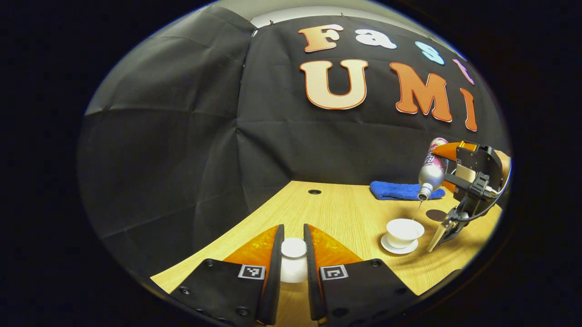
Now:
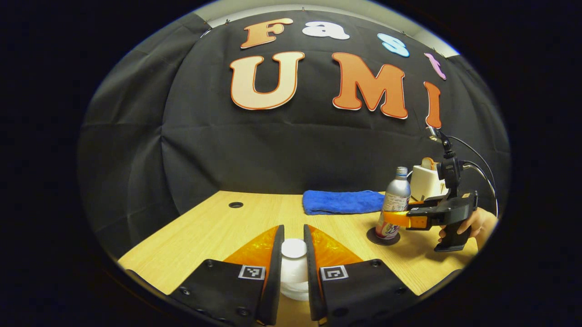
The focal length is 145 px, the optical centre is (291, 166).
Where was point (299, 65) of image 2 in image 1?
[365, 72]
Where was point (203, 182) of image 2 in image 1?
[277, 172]
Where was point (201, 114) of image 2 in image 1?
[278, 110]
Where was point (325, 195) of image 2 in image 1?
[389, 185]
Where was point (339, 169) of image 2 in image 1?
[399, 164]
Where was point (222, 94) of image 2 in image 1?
[296, 93]
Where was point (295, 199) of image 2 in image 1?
[363, 188]
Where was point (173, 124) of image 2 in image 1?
[249, 117]
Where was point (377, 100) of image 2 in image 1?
[429, 105]
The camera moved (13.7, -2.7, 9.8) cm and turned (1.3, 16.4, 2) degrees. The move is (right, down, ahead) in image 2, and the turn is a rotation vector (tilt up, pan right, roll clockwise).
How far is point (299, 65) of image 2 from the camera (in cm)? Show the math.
Match in image 1: (365, 72)
Lens distortion: too large to triangulate
Estimated depth ≈ 44.7 cm
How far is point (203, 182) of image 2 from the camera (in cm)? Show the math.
Match in image 1: (277, 172)
Lens distortion: too large to triangulate
Estimated depth ≈ 57.6 cm
